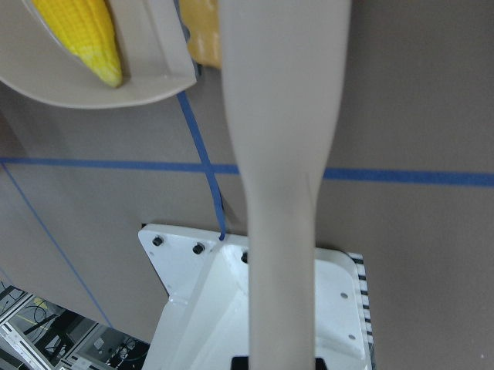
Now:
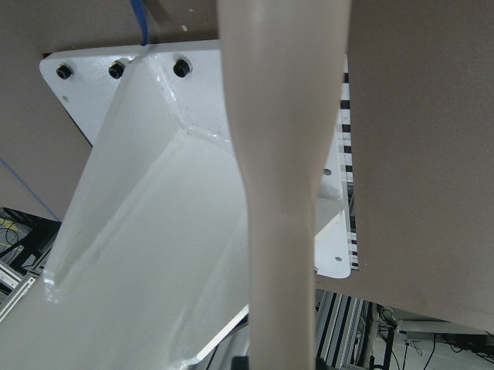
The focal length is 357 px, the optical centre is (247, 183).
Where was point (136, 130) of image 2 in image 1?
[211, 299]
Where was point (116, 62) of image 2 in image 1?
[198, 243]
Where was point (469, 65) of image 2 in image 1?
[448, 287]
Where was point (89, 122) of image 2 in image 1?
[166, 270]
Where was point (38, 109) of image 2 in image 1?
[124, 251]
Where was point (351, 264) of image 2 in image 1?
out of view
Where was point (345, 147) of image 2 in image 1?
[365, 318]
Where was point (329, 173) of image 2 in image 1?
[353, 337]
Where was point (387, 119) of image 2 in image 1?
[395, 307]
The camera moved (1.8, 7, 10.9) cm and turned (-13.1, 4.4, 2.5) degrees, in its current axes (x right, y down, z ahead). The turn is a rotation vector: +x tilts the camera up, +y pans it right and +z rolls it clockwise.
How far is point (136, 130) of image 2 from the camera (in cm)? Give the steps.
In image 1: (211, 299)
Lens distortion: small
Without the rotation = (211, 299) rotated by (13.1, -4.4, -2.5) degrees = (188, 216)
Disparity in y = 216 - 130 = 86 px
Pixels from centre = 216 - 183 = 33 px
Depth = (focal length · move down - pixels from centre · move ahead) / disparity = (357 · 7 - 33 · 10.9) / 86 = (2499 - 359.7) / 86 = 2139.3 / 86 = 24.9 cm
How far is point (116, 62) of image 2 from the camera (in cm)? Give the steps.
In image 1: (198, 243)
Lens distortion: small
Without the rotation = (198, 243) rotated by (13.1, -4.4, -2.5) degrees = (171, 164)
Disparity in y = 164 - 62 = 102 px
Pixels from centre = 164 - 183 = -19 px
Depth = (focal length · move down - pixels from centre · move ahead) / disparity = (357 · 7 - (-19) · 10.9) / 102 = (2499 - (-207.1)) / 102 = 2706.1 / 102 = 26.5 cm
